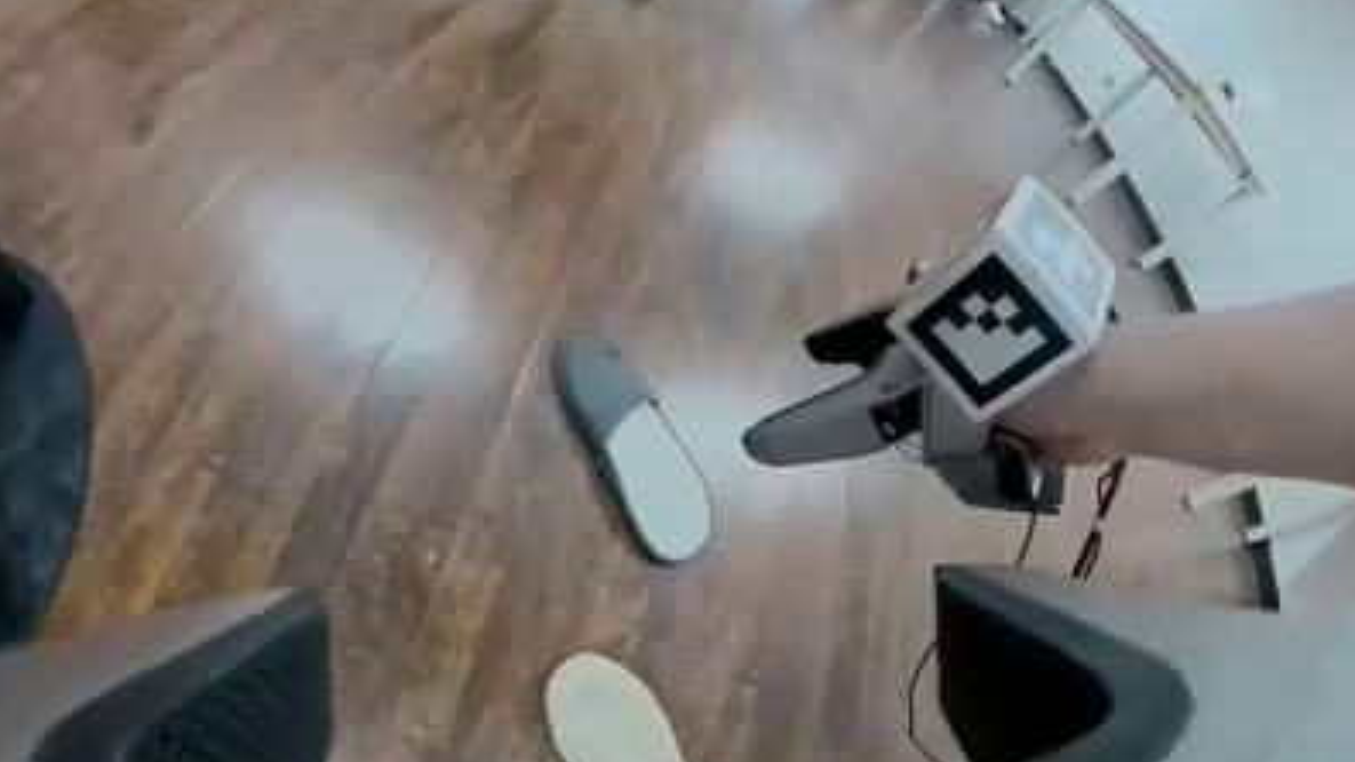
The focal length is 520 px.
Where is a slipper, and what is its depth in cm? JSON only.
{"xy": [636, 447], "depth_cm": 65.8}
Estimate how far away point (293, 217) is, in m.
0.663
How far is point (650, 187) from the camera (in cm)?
95.4
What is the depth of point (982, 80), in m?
2.507
